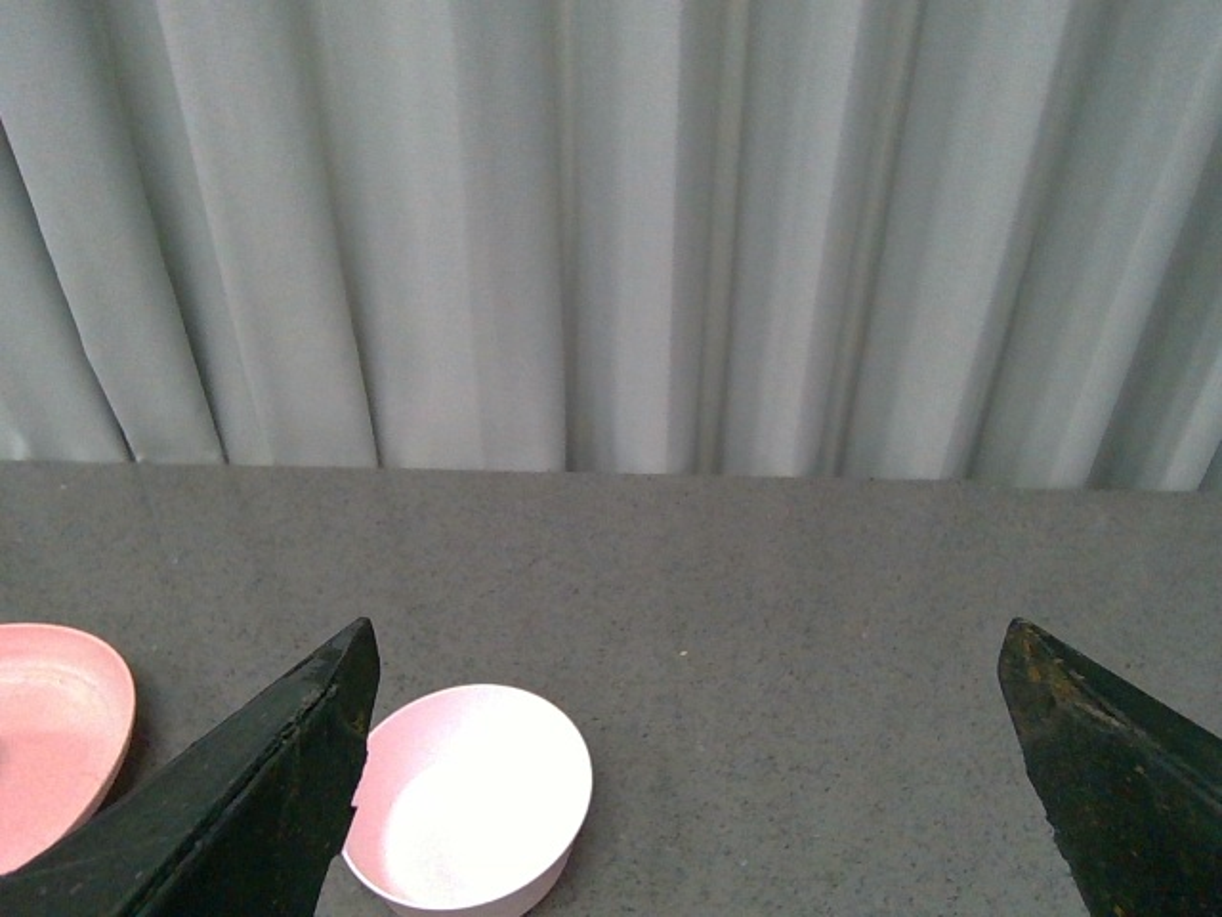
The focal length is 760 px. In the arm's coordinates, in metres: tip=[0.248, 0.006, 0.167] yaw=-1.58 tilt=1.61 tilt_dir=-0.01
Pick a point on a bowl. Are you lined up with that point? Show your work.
Bowl: pixel (478, 782)
Spot straight below the gripper: below the image
Offset right in the image ≈ -0.089 m
Offset up in the image ≈ 0.213 m
Image right, in the arm's axes = (cos(yaw), sin(yaw)) = (cos(-1.58), sin(-1.58)) = (-0.009, -1.000)
Image up, in the arm's axes = (-sin(yaw), cos(yaw)) = (1.000, -0.009)
Move = offset right * image right + offset up * image up = -0.089 * (-0.009, -1.000) + 0.213 * (1.000, -0.009) = (0.214, 0.087) m
Target = tip + move = (0.248, 0.006) + (0.214, 0.087) = (0.462, 0.093) m
Length of the move = sqrt(0.214^2 + 0.087^2) = 0.231 m
Lined up (within 0.02 m)? 0.231 >= 0.02, so no
